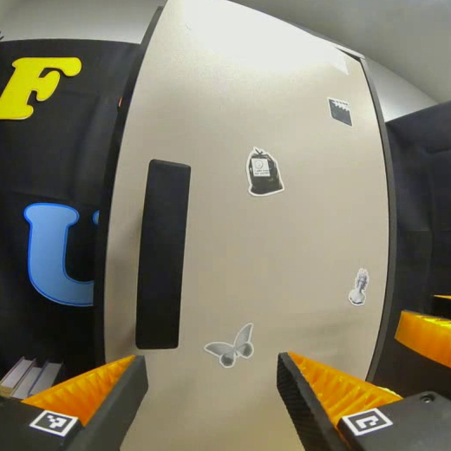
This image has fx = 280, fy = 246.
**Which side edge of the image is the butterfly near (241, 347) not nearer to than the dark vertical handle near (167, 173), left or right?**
left

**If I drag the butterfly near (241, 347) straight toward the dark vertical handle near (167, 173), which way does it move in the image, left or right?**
left

